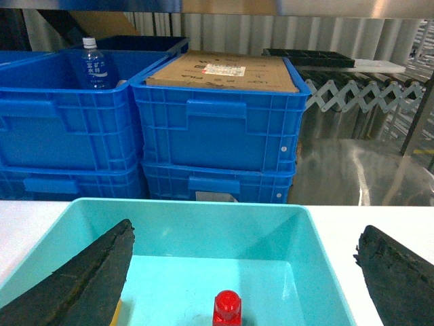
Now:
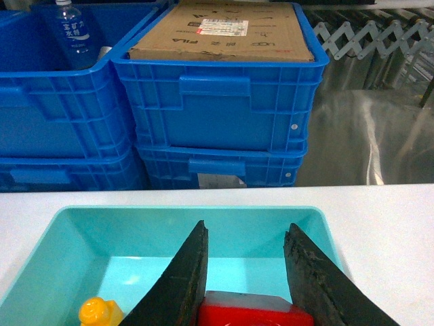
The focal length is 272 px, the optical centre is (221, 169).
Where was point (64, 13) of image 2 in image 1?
[88, 55]
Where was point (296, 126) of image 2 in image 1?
[285, 148]
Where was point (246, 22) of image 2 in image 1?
[243, 68]
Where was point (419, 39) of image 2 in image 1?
[394, 97]
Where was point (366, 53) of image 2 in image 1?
[349, 107]
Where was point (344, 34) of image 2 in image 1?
[329, 90]
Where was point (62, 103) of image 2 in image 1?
[84, 117]
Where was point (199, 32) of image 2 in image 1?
[204, 72]
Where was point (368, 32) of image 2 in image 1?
[350, 90]
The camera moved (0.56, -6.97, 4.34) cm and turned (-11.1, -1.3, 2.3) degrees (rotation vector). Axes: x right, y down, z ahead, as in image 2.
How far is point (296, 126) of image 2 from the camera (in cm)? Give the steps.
Same point in image 1: (285, 148)
Lens distortion: small
With the camera's turn undone = (285, 148) rotated by (11.1, 1.3, -2.3) degrees = (292, 90)
Parallax in y = 90 - 126 = -36 px
Pixels from centre = 90 - 169 = -79 px
Depth = (focal length * move down - pixels from centre * move ahead) / parallax = (272 * (-6.97) - (-79) * 4.34) / (-36) = (-1895.84 - (-342.86)) / (-36) = -1552.98 / (-36) = 43.1 cm
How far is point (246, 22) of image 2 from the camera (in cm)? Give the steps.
Same point in image 1: (243, 68)
Lens distortion: small
With the camera's turn undone = (243, 68) rotated by (11.1, 1.3, -2.3) degrees = (246, 1)
Parallax in y = 1 - 22 = -21 px
Pixels from centre = 1 - 169 = -168 px
Depth = (focal length * move down - pixels from centre * move ahead) / parallax = (272 * (-6.97) - (-168) * 4.34) / (-21) = (-1895.84 - (-729.12)) / (-21) = -1166.72 / (-21) = 55.6 cm
